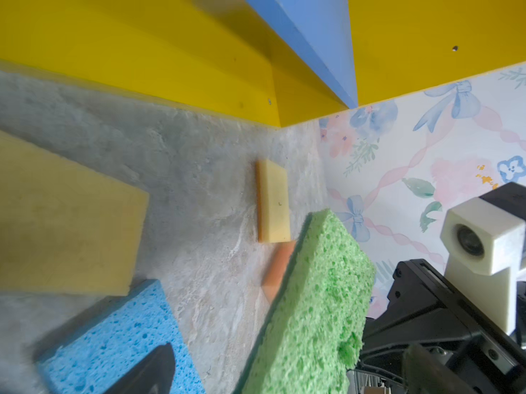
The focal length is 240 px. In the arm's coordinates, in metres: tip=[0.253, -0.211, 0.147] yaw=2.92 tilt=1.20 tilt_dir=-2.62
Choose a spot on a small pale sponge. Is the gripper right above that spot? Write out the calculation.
Small pale sponge: at (273, 202)
Going straight down, the gripper lands at: (104, 328)
Gap right in the image ≈ 0.205 m
Gap up in the image ≈ 0.130 m
Image right, in the arm's axes = (cos(yaw), sin(yaw)) = (cos(2.92), sin(2.92)) = (-0.976, 0.220)
Image up, in the arm's axes = (-sin(yaw), cos(yaw)) = (-0.220, -0.976)
Move = gap right × image right + gap up × image up = 0.205 × (-0.976, 0.220) + 0.130 × (-0.220, -0.976) = (-0.229, -0.082) m
Target = tip + move = (0.253, -0.211) + (-0.229, -0.082) = (0.024, -0.293) m
Length of the move = √((-0.229)² + (-0.082)²) = 0.243 m
Lined up (within 0.02 m)? 0.243 ≥ 0.02, so no
